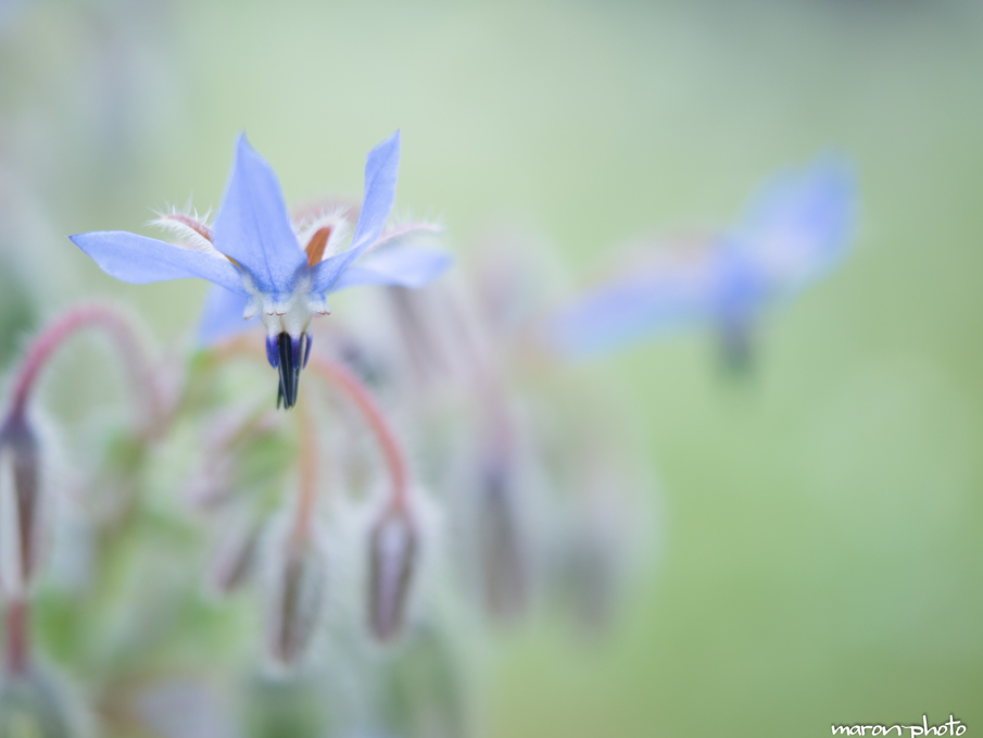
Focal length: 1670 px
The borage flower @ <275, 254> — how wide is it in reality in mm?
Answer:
22
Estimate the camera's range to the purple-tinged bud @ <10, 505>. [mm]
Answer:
118
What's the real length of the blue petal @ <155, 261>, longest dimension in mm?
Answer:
11
